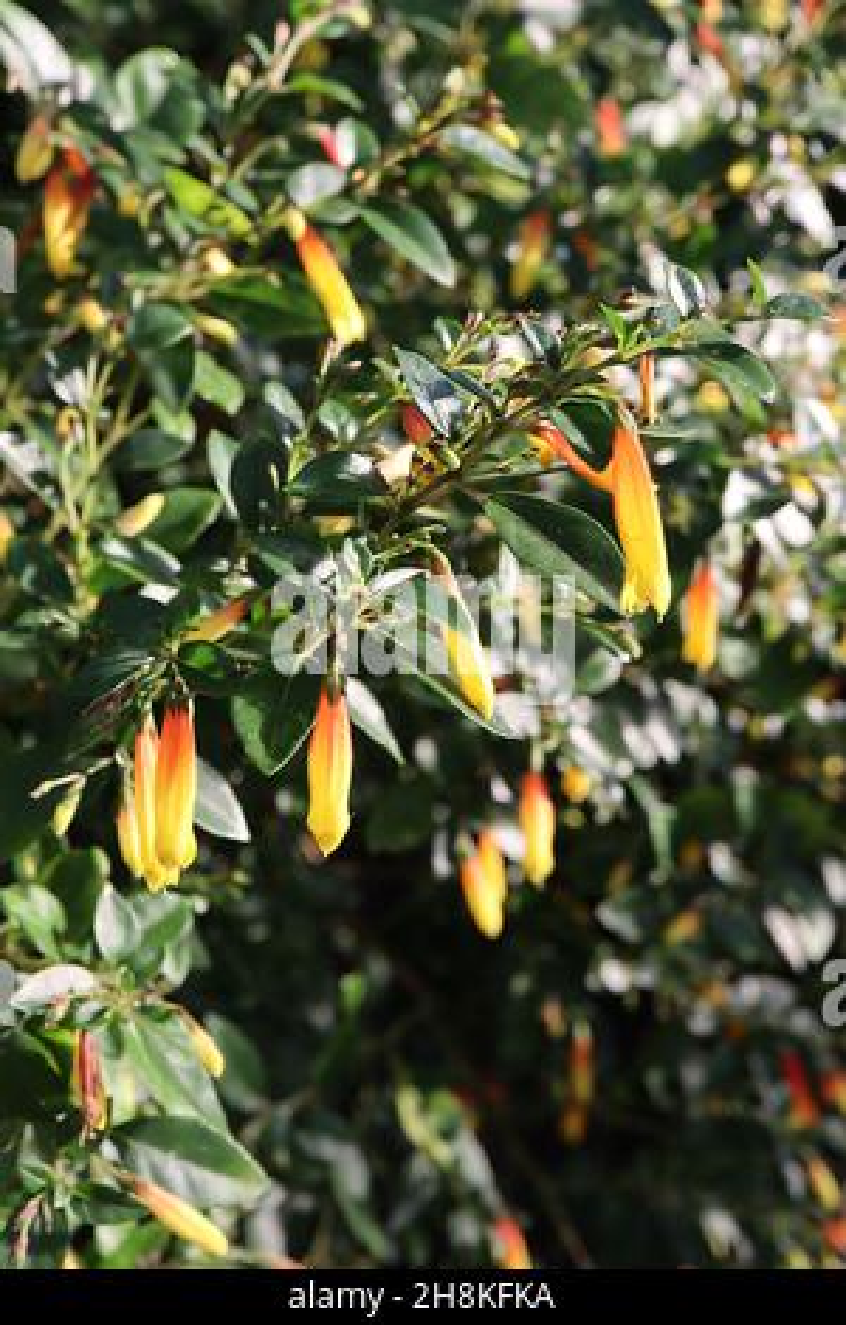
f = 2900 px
Work out how far the point at x=621, y=559 is from the hanging flower at x=627, y=514.
0.6 centimetres
So how far away from us is the green leaf at x=193, y=1162 in this picture?
40.0 centimetres
In terms of distance from the camera, by what margin does the point at x=573, y=167 exceed the point at x=621, y=559?
16.4 centimetres
How far would I have to move to get from the yellow flower tube at x=331, y=771 to the green leaf at x=193, y=1162 in a straight line?
7.4 centimetres
Camera-wise, the point at x=568, y=737 or the hanging flower at x=627, y=514, which is closer?
the hanging flower at x=627, y=514
If you measured straight from the point at x=573, y=167 to the point at x=69, y=511 with a ruler, what would you get?
14.1 centimetres
